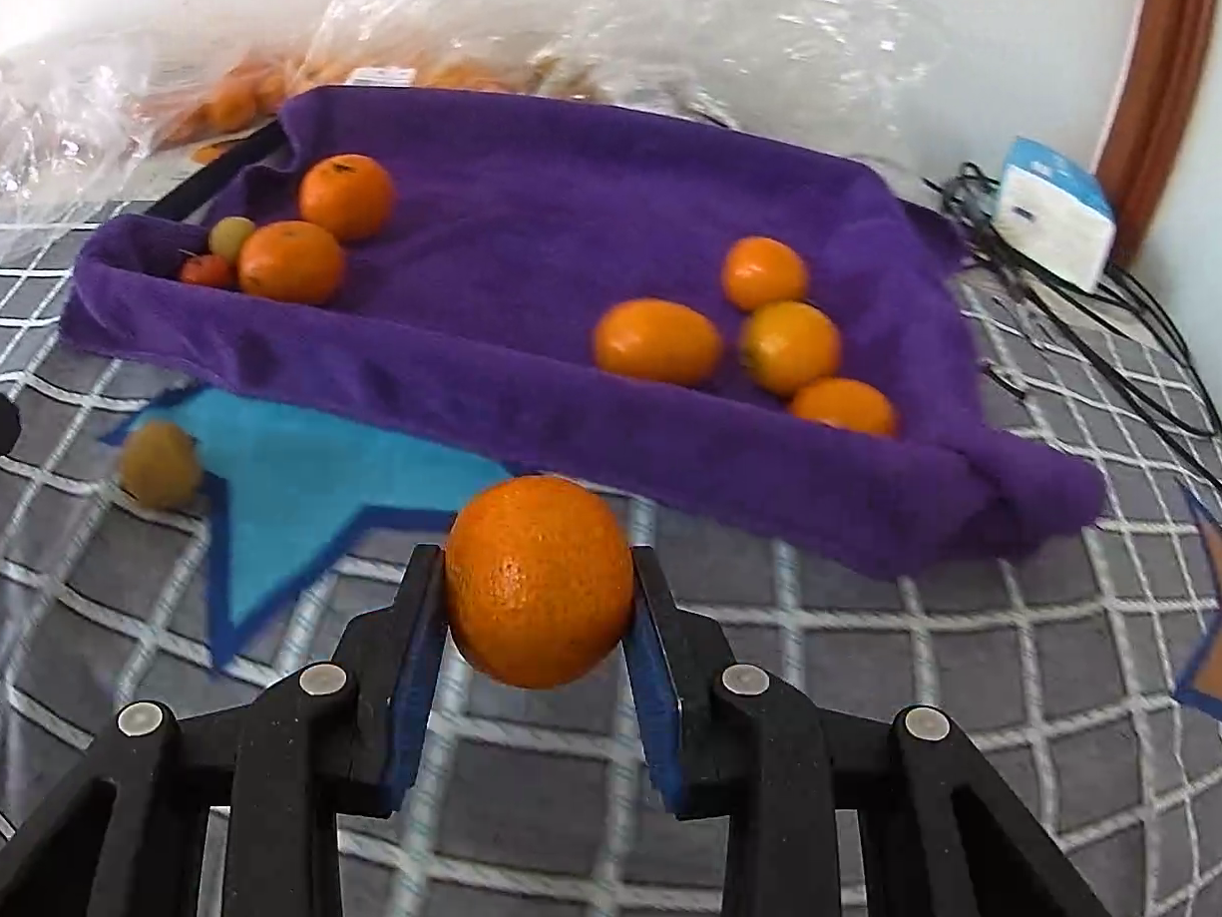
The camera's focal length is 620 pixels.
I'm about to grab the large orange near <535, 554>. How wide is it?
3.2 cm

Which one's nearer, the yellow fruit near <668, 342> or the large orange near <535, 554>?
the large orange

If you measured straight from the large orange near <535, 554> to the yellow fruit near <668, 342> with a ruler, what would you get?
10.6 cm

